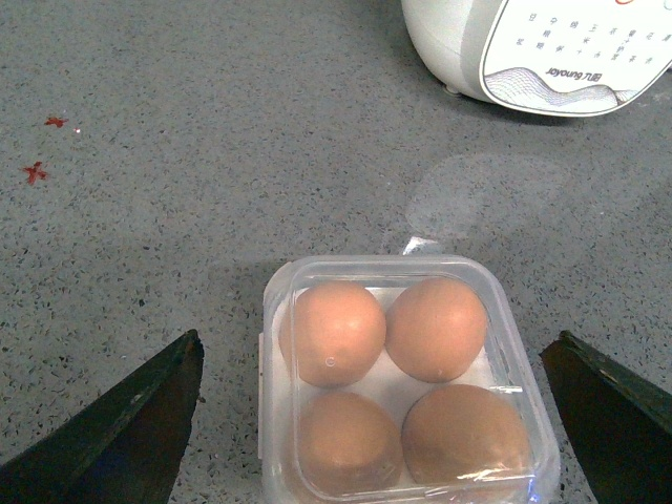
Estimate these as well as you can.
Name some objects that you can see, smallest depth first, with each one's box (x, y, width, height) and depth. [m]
- brown egg: [289, 392, 114, 110]; 0.131 m
- brown egg: [402, 384, 128, 114]; 0.139 m
- brown egg: [279, 280, 106, 107]; 0.152 m
- clear plastic container: [259, 255, 301, 249]; 0.159 m
- brown egg: [385, 278, 102, 104]; 0.163 m
- white Joyoung appliance: [402, 0, 270, 117]; 0.296 m

